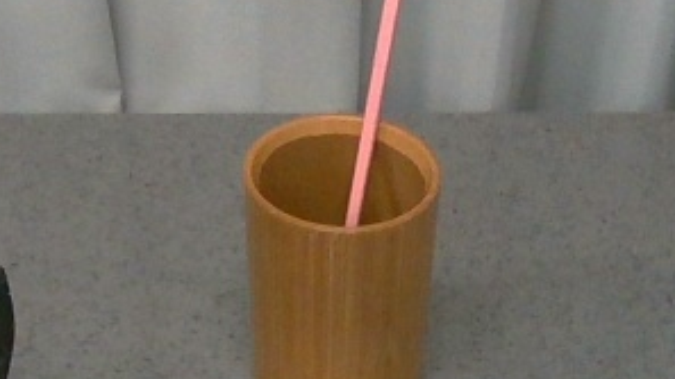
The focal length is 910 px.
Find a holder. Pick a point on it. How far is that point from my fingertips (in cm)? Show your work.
Where the fingertips would meet: pixel (362, 291), depth ~ 10.0 cm
Holder: pixel (342, 316), depth ~ 36.7 cm
Ahead = object depth - fingertip depth = 36.7 - 10.0 = 26.7 cm
Right of the fingertips ~ 1.2 cm
Down from the fingertips ~ 7.0 cm
Distance = sqrt(ahead**2 + right**2 + down**2) = sqrt(26.7**2 + 1.2**2 + 7.0**2) = 27.6 cm
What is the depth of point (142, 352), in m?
0.460
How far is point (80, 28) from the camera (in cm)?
62.2
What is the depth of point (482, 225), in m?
0.547
